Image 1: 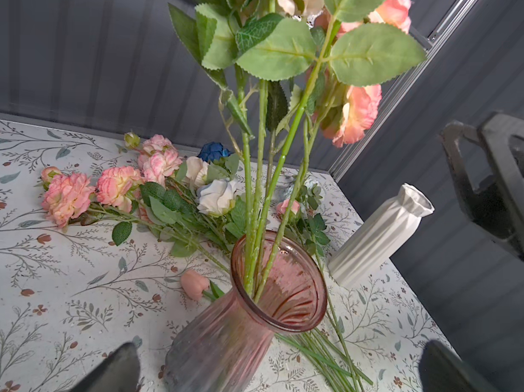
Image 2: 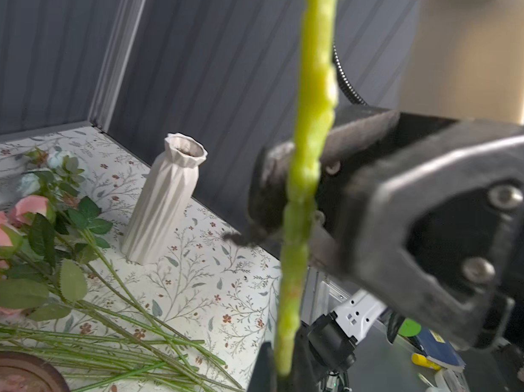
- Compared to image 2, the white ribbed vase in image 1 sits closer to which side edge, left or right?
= right
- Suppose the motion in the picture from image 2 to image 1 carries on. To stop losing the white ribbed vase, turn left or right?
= right
